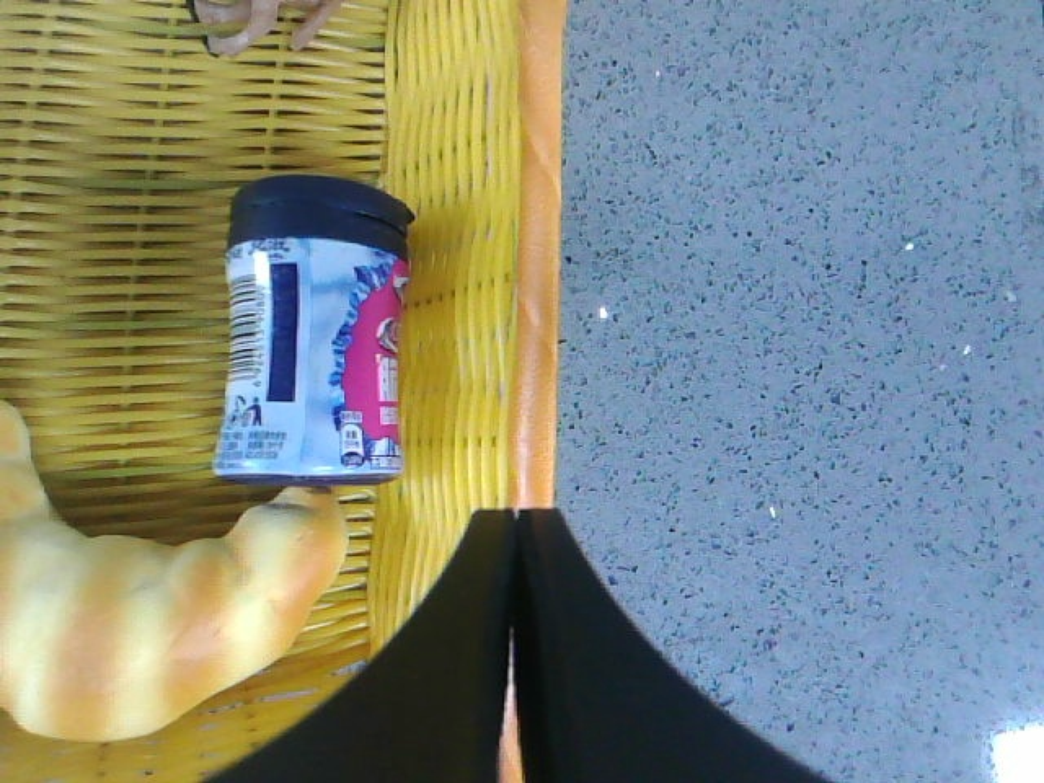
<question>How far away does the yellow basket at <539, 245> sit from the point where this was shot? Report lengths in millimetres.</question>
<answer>approx. 207 mm</answer>
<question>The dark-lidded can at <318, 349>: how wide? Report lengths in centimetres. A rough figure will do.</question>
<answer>approx. 4 cm</answer>
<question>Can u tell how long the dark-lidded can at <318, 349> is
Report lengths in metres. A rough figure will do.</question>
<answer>approx. 0.08 m</answer>
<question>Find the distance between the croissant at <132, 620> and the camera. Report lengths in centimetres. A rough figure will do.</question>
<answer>approx. 19 cm</answer>
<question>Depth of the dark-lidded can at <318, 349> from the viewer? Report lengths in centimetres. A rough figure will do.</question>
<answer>approx. 20 cm</answer>
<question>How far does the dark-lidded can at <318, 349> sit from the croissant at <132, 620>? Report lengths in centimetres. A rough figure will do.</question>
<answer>approx. 8 cm</answer>
